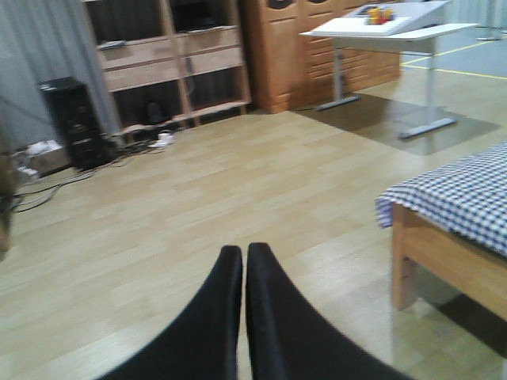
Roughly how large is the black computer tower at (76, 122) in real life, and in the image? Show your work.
True span ≈ 69.1 cm
Edges: (59, 78), (94, 167)
Apparent span = √((94 − 59)² + (167 − 78)²) = 96 px
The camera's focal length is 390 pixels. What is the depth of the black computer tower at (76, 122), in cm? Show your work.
Distance from the camera = focal length × true span ÷ apparent span = 390 × 69.1 ÷ 96 = 280.7 cm
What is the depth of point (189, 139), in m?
3.193
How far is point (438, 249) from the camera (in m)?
1.078
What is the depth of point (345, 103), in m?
3.544
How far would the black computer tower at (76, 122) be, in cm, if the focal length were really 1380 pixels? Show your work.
Distance from the camera = focal length × true span ÷ apparent span = 1380 × 69.1 ÷ 96 = 993.3 cm
